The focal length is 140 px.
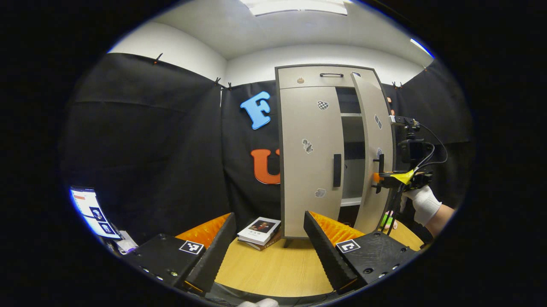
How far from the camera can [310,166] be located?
1.751 feet

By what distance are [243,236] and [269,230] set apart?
0.161 metres

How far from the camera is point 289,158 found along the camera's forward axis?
21.66 inches

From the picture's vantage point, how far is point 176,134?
2.408 feet

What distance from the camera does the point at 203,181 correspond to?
2.977ft

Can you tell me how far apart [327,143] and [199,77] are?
3.634ft

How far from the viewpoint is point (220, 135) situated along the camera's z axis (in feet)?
3.567

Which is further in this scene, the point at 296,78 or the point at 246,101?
the point at 246,101

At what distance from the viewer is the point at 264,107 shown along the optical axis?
105.0cm

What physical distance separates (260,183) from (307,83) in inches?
34.47

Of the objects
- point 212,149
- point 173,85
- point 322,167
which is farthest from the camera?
point 212,149

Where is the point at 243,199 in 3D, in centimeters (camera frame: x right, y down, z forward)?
(-24.4, 43.2, 110.5)

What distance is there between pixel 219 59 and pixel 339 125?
184.9 cm

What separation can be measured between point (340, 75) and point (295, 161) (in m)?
0.513

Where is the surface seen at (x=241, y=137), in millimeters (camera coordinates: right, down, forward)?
(-249, -166, 1090)

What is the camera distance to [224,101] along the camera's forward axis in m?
1.098

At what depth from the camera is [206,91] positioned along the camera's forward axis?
3.007 feet

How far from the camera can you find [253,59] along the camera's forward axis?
4.457ft

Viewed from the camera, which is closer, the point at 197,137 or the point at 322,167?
the point at 322,167

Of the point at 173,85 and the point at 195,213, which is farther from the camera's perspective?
the point at 195,213

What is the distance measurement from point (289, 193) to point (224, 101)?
1.050 m

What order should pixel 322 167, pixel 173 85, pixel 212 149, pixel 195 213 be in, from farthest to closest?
1. pixel 212 149
2. pixel 195 213
3. pixel 173 85
4. pixel 322 167

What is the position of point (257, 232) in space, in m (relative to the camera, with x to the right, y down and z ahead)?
(-0.081, 0.514, 0.690)
